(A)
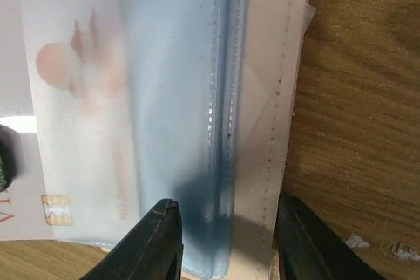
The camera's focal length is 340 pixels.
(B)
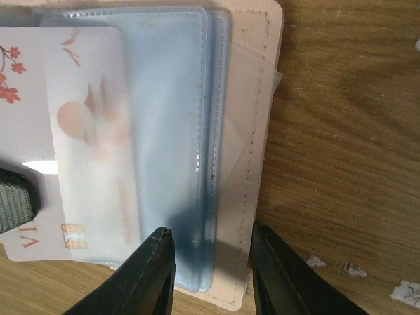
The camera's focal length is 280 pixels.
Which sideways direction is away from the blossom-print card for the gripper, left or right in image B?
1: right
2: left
1
